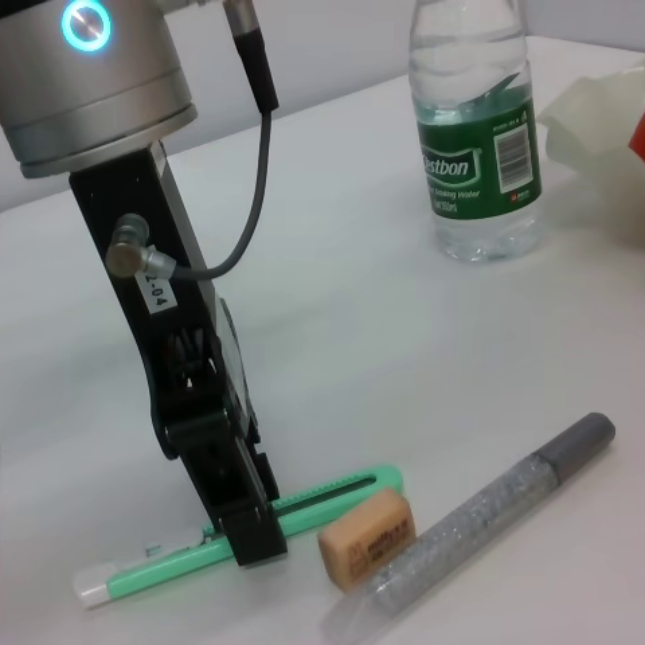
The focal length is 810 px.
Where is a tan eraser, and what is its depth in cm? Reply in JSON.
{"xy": [367, 536], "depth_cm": 26.8}
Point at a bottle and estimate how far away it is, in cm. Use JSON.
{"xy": [476, 126], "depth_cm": 41.5}
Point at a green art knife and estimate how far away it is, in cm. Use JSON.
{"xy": [313, 515], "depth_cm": 30.6}
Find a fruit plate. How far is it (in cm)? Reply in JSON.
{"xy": [608, 116], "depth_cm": 49.6}
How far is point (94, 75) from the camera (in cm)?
22.5
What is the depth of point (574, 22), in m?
0.806
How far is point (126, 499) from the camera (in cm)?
35.4
